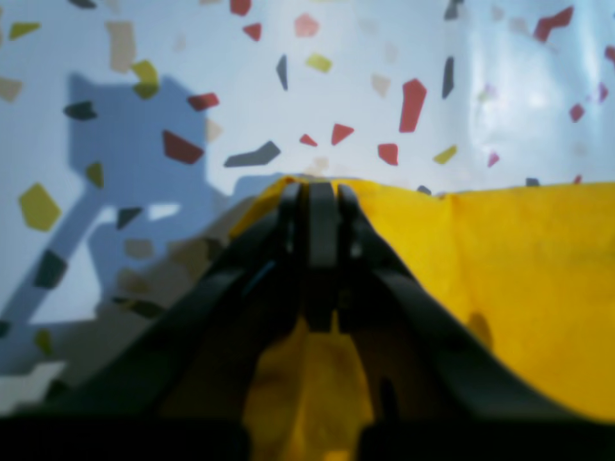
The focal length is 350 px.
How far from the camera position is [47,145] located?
11.5cm

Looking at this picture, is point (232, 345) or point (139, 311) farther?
point (139, 311)

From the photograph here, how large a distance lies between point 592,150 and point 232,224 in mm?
149

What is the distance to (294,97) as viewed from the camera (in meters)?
0.126

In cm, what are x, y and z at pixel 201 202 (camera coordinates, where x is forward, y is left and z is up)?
(12.1, 3.6, 1.0)

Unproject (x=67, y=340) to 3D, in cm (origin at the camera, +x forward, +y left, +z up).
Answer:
(11.4, 7.8, -3.6)

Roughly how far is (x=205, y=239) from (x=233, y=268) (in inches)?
1.67

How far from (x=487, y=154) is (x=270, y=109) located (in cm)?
8.6

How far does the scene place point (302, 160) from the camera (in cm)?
12.6

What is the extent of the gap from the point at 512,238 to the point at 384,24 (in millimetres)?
95

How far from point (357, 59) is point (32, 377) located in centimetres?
15.6

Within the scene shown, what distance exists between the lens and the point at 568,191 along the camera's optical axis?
0.451 ft

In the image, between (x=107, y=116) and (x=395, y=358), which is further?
(x=107, y=116)

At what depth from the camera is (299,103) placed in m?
0.127

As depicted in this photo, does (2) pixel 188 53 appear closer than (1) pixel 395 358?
No

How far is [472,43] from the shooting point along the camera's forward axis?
13.5 cm

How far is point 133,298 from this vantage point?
0.385 ft

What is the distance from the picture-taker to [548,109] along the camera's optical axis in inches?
5.47

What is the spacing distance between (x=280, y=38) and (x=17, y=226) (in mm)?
109

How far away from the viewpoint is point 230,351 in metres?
0.076

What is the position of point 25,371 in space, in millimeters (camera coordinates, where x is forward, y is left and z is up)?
(113, 91, -45)
